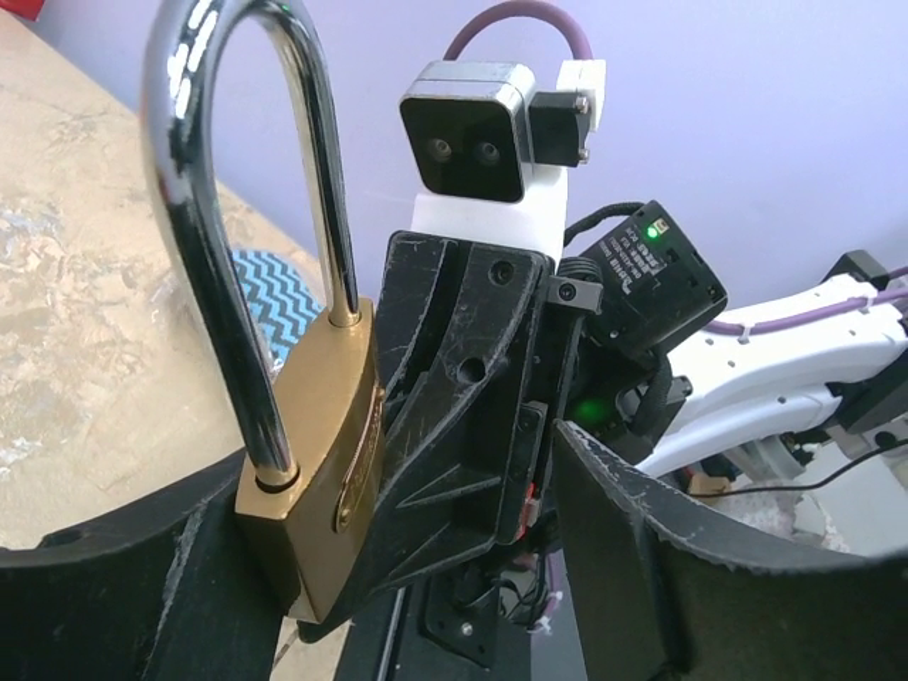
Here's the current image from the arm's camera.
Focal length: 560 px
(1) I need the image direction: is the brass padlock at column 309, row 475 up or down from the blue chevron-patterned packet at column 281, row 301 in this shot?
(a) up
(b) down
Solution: b
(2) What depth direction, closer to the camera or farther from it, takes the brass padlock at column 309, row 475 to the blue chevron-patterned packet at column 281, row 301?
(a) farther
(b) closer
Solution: a
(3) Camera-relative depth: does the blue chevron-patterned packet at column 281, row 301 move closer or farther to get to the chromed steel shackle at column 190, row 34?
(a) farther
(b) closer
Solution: b
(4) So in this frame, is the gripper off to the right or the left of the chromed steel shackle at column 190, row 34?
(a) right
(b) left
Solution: a
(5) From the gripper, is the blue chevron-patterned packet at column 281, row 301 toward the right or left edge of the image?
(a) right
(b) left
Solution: b
